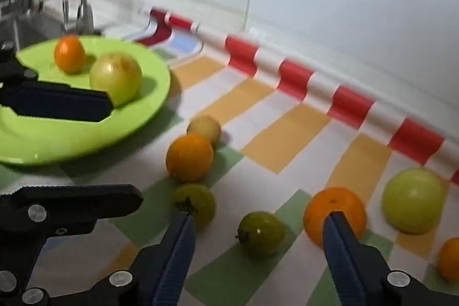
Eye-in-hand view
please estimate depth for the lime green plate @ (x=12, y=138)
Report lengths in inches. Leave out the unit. 8.0
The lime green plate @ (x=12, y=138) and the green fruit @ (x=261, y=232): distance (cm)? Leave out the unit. 21.5
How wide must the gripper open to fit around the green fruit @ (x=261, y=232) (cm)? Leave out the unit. 2.7
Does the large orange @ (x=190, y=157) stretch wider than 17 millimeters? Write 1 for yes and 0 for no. 1
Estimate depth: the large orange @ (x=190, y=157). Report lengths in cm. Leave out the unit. 21.1
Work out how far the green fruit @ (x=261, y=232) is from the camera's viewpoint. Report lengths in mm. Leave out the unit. 177
